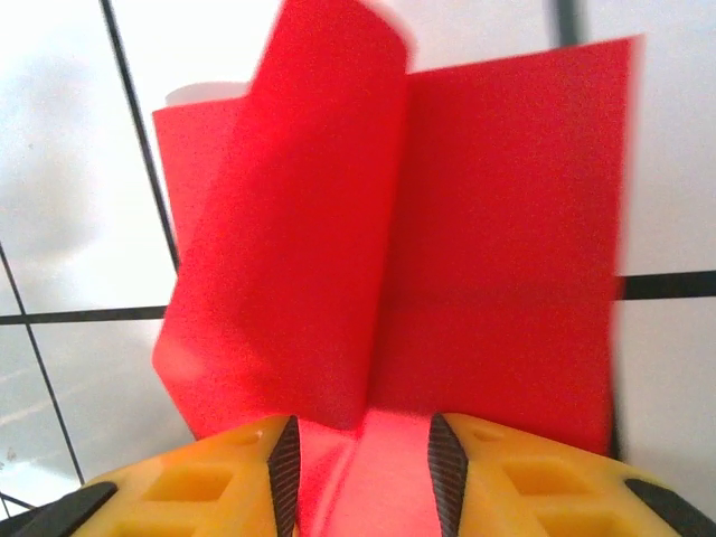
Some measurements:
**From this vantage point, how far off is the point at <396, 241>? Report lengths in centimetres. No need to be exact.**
about 9 cm

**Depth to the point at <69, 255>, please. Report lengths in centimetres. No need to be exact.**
about 15 cm

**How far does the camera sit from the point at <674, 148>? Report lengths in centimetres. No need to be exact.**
about 6 cm

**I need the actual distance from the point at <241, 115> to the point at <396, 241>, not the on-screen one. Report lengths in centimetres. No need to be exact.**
about 4 cm

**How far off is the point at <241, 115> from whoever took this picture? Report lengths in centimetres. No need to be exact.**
about 9 cm

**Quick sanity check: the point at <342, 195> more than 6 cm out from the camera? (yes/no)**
yes

